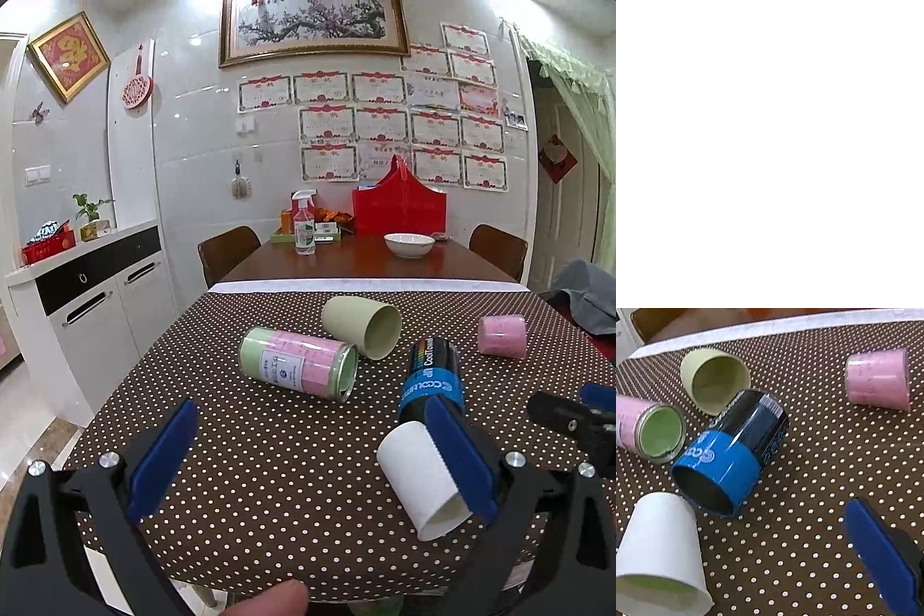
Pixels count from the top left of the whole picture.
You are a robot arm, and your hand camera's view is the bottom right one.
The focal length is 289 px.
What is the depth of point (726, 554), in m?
0.218
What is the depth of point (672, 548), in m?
0.172
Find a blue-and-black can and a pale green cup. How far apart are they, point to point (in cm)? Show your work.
Blue-and-black can: pixel (734, 448), depth ≈ 23.2 cm
Pale green cup: pixel (714, 379), depth ≈ 38.2 cm
Gap across the image ≈ 8.1 cm
Depth gap = 38.2 - 23.2 = 15.0 cm
Straight-line distance = √(gap across the image² + depth gap²) = √(8.1² + 15.0²) = 17.0 cm
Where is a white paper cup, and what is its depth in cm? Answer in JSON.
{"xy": [659, 565], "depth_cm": 15.4}
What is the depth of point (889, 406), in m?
0.276
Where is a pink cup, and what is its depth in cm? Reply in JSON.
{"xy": [878, 382], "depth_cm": 26.6}
